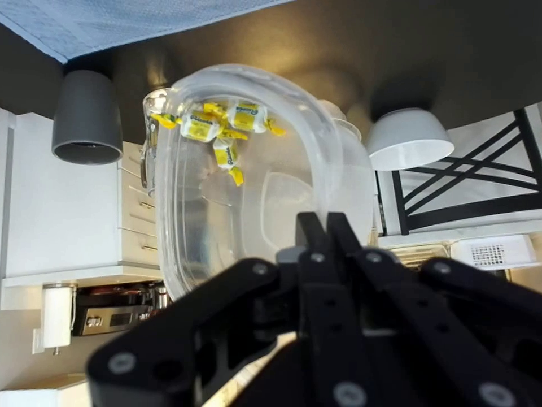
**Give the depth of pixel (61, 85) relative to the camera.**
555 mm.

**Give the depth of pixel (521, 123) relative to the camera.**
1277 mm.

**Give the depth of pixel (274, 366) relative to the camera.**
88 mm.

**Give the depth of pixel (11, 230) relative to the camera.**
2003 mm.

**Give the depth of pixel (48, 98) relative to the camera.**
577 mm.

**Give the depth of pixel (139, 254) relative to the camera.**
2026 mm.

